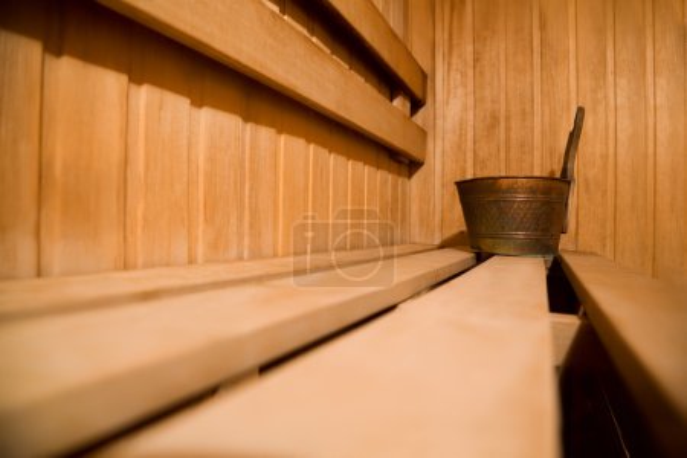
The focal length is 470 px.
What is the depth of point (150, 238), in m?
0.652
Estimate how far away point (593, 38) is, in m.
1.366
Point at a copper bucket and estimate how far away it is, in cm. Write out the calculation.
Pixel: (521, 208)
Endpoints: (470, 243), (583, 118)
Span in the image = sqrt((583 - 470)**2 + (243 - 118)**2) = 169 px
Actual span ~ 37.7 cm
Depth = focal length * actual span / span in the image = 470 * 37.7 / 169 = 104.8 cm
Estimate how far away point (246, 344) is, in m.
0.399
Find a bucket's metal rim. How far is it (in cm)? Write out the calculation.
Pixel: (515, 179)
Endpoints: (454, 182), (570, 180)
Span in the image = sqrt((570 - 454)**2 + (182 - 180)**2) = 116 px
Actual span ~ 25.0 cm
Depth = focal length * actual span / span in the image = 470 * 25.0 / 116 = 101.3 cm
